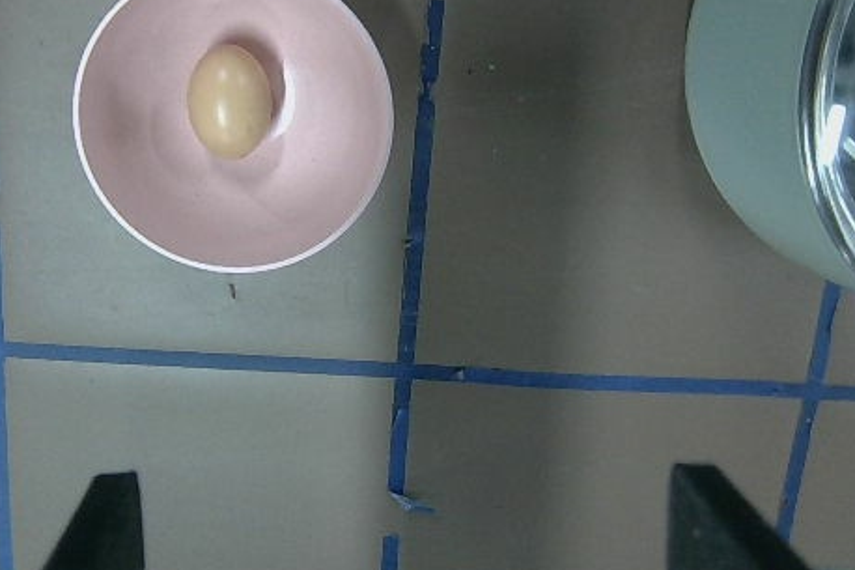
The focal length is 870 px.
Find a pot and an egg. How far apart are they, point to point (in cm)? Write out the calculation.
Pot: at (805, 30), depth: about 33.0 cm
Egg: at (228, 96), depth: about 43.1 cm
Gap across the image: about 23.2 cm
Depth gap = 43.1 - 33.0 = 10.1 cm
Total distance = sqrt(gap across the image^2 + depth gap^2) = sqrt(23.2^2 + 10.1^2) = 25.3 cm
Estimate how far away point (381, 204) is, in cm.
48.2
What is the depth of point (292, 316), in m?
0.499
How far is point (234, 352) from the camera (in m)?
0.504
